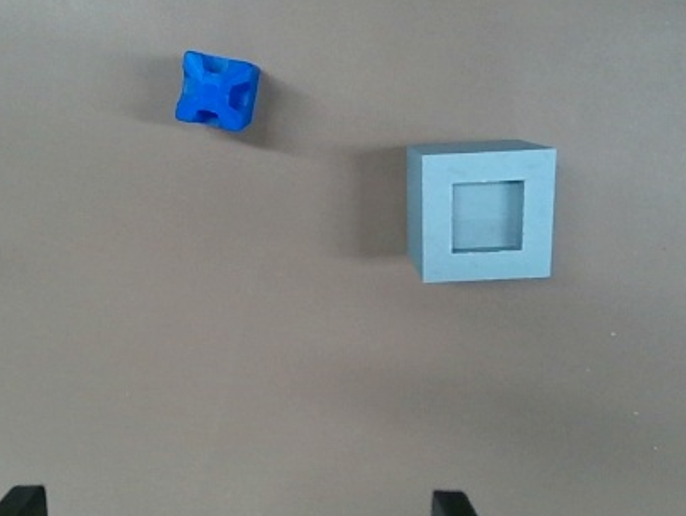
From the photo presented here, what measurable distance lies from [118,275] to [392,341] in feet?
0.78

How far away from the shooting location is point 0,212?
51.5cm

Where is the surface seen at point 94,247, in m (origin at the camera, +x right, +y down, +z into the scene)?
(-0.205, -0.008, 0.527)

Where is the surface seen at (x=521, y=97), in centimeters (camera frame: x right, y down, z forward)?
(13.7, -12.4, 52.0)

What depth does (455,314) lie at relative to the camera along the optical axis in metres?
0.56

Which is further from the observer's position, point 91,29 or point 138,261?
point 138,261

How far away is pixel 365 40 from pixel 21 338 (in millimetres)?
377

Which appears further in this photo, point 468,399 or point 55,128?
point 468,399

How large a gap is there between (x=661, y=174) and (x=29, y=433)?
579mm

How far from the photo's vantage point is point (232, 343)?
0.56 meters

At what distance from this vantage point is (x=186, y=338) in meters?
0.55

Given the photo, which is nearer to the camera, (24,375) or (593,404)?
(24,375)

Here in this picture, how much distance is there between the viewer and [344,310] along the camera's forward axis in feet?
1.82

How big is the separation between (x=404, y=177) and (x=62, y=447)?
383 millimetres

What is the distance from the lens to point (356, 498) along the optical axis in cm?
60.0

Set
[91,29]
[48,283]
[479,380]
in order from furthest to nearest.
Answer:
[479,380] > [48,283] > [91,29]

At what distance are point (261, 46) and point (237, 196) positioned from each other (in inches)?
4.62

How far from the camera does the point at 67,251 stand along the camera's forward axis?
0.53 metres

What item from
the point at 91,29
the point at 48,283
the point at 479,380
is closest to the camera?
the point at 91,29

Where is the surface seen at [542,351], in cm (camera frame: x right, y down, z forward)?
(16.9, 8.0, 57.5)

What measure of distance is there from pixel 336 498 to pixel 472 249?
0.28m

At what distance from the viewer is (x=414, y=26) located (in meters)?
0.50

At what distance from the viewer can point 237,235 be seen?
53.3cm
